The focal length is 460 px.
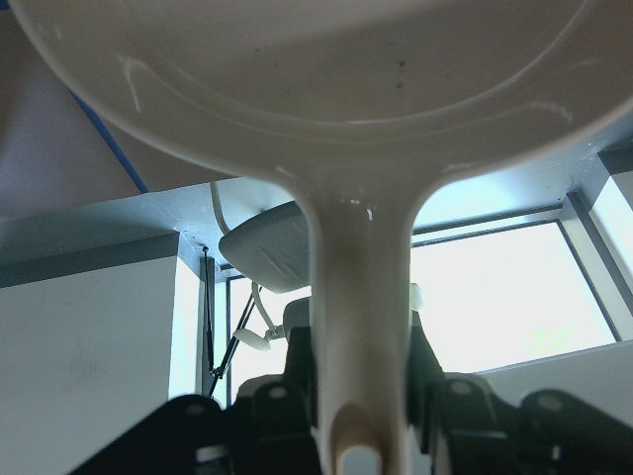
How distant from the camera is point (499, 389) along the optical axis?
145.1 centimetres

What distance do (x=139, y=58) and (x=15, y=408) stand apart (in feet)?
6.093

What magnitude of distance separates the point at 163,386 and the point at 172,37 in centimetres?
159.0

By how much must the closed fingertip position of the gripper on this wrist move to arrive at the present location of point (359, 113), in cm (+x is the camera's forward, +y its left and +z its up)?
(3.2, -0.3, 8.9)

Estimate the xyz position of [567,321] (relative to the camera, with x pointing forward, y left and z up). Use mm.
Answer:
(2002, -1053, -368)

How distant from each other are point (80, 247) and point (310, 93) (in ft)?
6.307

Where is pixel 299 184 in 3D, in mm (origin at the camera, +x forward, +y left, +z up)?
(142, 8, 16)

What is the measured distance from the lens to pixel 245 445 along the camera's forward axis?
0.284 feet

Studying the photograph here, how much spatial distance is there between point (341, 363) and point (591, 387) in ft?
5.129

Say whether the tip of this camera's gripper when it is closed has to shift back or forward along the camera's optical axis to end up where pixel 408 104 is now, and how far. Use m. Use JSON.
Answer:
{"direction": "forward", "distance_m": 0.033}

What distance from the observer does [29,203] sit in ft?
1.791

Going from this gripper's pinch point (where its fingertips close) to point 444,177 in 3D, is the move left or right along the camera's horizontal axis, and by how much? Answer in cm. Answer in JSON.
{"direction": "right", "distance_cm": 2.6}

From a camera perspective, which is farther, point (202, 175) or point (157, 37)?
point (202, 175)

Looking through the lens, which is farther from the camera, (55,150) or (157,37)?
(55,150)

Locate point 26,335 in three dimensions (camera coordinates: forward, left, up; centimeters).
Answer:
(172.3, 111.6, -37.3)

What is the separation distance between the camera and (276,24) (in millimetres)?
180

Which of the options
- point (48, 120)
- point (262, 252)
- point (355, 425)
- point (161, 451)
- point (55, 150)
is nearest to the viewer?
point (161, 451)

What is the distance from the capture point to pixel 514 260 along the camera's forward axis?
2.169 metres

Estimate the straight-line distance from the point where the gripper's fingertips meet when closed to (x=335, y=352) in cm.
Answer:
2.7

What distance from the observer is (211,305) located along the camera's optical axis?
2.007 meters

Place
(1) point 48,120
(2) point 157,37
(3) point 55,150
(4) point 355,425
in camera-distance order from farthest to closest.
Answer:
(3) point 55,150
(1) point 48,120
(2) point 157,37
(4) point 355,425

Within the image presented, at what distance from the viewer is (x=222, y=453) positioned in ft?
0.329

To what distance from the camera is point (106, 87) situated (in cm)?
14.7

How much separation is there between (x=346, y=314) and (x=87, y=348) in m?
1.805

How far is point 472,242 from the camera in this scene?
223.6 cm

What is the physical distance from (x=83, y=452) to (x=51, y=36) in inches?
67.03
